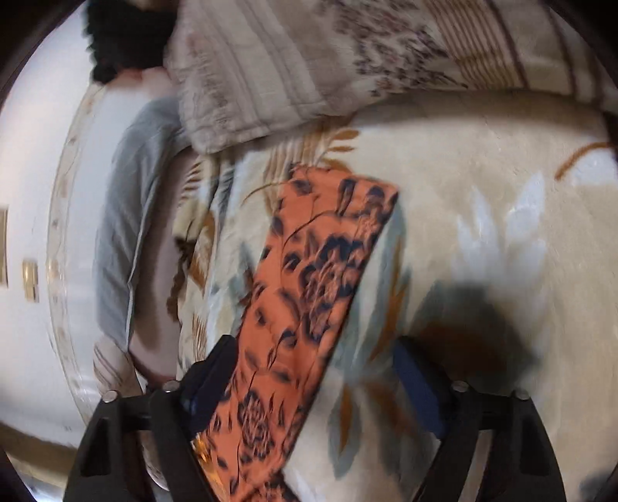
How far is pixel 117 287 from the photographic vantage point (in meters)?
0.43

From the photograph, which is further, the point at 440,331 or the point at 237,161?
the point at 237,161

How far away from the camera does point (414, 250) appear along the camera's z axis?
14.0cm

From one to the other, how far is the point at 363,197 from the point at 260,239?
6.41 inches

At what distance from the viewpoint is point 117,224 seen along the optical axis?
15.39 inches

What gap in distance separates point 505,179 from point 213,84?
321 millimetres

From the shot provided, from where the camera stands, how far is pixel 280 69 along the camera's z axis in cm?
14.6

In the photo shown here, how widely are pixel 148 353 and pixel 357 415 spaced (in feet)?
2.29

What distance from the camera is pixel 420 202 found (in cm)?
13.6

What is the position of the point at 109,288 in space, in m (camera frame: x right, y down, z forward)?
(-0.487, 0.041, 0.413)

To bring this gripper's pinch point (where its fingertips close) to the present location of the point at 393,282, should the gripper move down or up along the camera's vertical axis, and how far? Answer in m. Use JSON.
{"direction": "up", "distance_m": 0.029}

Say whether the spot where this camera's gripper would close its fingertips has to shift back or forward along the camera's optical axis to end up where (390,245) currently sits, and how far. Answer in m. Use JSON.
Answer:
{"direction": "forward", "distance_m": 0.024}

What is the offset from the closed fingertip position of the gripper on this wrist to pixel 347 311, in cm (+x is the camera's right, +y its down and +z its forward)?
(2.4, -0.6, 4.9)

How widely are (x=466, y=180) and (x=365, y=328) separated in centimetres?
12.1

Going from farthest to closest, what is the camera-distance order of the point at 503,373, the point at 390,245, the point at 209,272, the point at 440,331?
the point at 209,272 → the point at 390,245 → the point at 440,331 → the point at 503,373

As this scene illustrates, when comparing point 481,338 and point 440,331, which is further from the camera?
point 440,331

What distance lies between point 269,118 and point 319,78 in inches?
3.81

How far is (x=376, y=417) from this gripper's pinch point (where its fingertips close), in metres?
0.09

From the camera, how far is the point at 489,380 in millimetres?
93

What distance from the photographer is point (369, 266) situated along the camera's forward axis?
0.17 meters

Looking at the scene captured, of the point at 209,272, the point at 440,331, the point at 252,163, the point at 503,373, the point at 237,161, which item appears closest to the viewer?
the point at 503,373

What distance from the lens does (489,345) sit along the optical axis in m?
0.10

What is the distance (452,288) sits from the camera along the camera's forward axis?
0.388ft

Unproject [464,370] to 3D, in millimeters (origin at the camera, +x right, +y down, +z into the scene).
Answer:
(86, 56, 106)

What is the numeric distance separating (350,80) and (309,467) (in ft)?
1.18

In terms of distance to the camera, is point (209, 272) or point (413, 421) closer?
point (413, 421)

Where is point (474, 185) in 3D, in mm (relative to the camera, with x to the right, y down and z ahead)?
(92, -49, 106)
